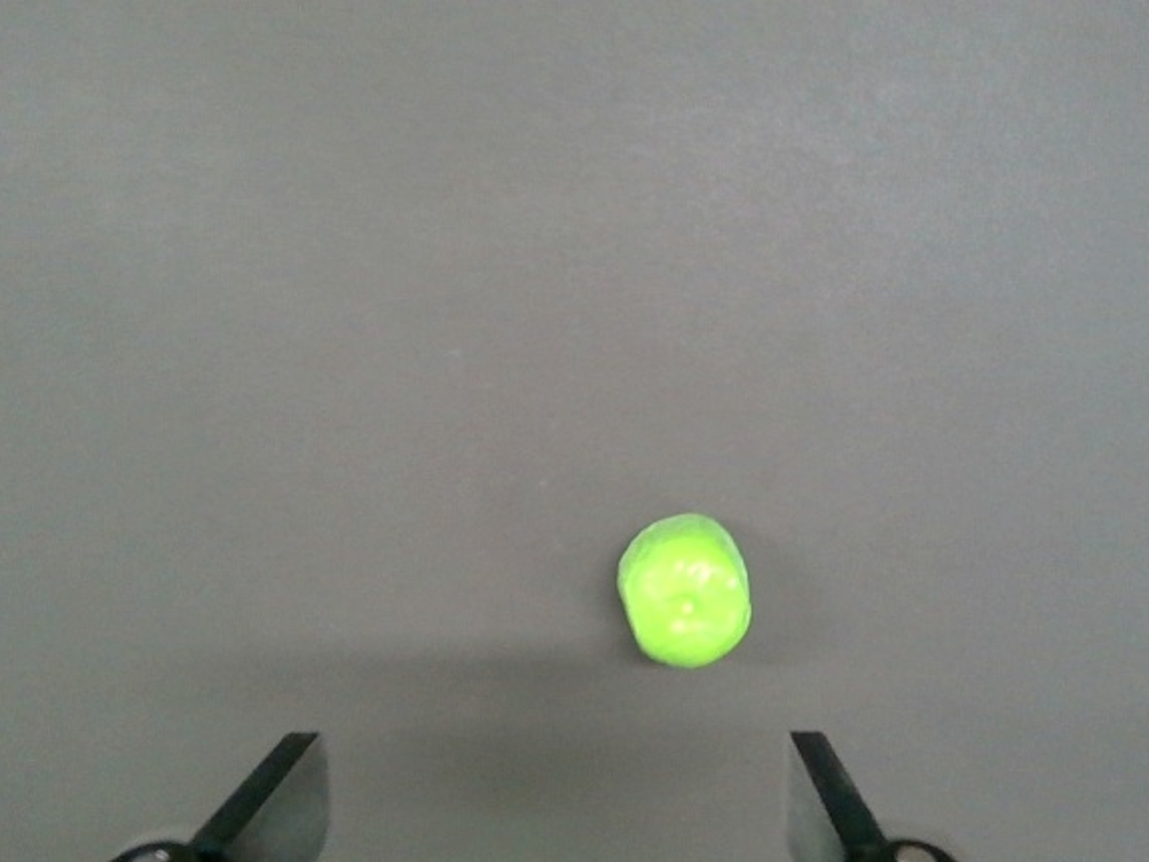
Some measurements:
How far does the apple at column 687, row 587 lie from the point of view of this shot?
363 mm.

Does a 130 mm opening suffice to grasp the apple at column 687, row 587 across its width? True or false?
true

